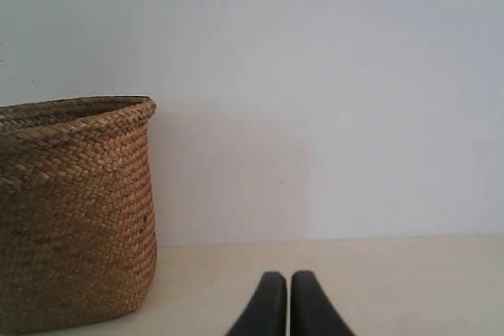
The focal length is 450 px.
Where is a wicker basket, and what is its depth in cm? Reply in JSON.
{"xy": [78, 239], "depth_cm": 47.6}
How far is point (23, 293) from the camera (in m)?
0.478
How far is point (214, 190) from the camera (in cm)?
66.4
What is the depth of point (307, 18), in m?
0.577
